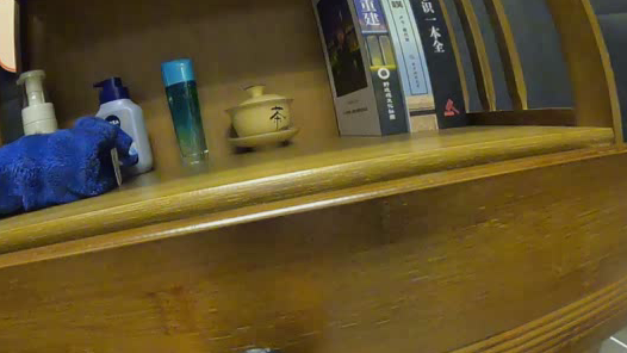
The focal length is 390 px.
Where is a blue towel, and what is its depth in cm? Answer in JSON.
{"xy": [18, 173], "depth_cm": 22.7}
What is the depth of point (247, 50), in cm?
47.9
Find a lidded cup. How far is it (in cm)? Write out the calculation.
Pixel: (260, 112)
Endpoints: (230, 120), (290, 113)
Size in the image = sqrt((290 - 230)^2 + (120 - 113)^2) = 60 px
Physical size: about 7.1 cm
Depth = focal length * physical size / size in the image = 390 * 7.1 / 60 = 46.1 cm
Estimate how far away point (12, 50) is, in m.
0.396
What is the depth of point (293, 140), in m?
0.525
